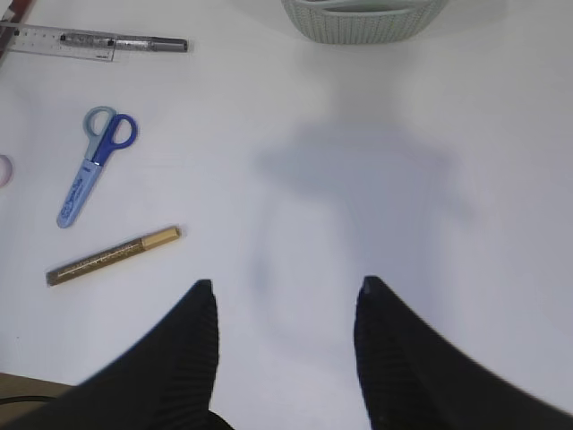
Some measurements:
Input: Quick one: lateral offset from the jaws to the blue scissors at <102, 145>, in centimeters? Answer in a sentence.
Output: With respect to the gripper tips, the lateral displacement of the blue scissors at <102, 145> is 17.0 cm to the left.
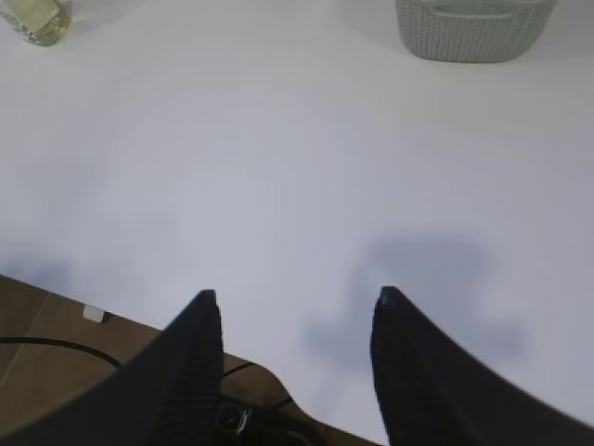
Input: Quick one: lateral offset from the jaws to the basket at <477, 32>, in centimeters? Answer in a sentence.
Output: With respect to the gripper tips, the lateral displacement of the basket at <477, 32> is 17.5 cm to the right.
